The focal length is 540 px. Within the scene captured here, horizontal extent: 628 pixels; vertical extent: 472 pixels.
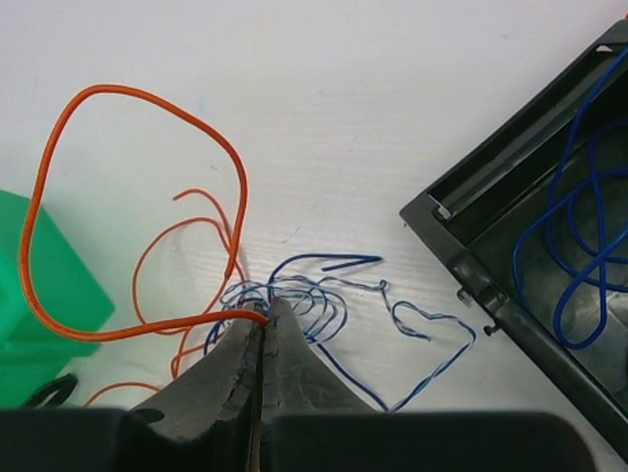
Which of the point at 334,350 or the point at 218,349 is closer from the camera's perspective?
the point at 218,349

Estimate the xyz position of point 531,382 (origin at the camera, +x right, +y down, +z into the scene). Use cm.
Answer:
(9.5, 6.4, 23.9)

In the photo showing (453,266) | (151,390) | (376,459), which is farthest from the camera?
(151,390)

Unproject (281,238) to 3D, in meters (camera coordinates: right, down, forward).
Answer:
(-0.018, 0.002, 0.288)

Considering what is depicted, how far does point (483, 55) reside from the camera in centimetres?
27.3

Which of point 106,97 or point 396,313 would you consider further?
point 106,97

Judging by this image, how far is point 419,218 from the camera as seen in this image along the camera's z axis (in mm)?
225

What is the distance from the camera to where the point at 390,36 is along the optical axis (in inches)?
11.45

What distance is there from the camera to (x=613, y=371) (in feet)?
0.754

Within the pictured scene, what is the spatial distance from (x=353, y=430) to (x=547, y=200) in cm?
22.9

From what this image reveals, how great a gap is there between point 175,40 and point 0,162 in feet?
0.499

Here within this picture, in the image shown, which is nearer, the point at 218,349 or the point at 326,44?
the point at 218,349

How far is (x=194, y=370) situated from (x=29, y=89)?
13.78 inches

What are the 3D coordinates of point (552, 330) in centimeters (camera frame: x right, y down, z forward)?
(10.4, 4.1, 24.0)

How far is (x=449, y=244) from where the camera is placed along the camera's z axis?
19.9 cm

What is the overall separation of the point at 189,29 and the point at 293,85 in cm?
8.5

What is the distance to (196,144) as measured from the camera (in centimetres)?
31.7

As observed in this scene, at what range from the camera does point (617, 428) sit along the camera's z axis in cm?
16.5

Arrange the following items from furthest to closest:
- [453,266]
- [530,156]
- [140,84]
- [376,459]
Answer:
[140,84], [530,156], [453,266], [376,459]

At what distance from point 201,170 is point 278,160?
0.156 ft

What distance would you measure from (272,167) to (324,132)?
0.112 ft

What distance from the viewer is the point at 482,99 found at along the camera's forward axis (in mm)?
270

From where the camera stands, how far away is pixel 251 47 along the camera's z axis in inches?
12.48
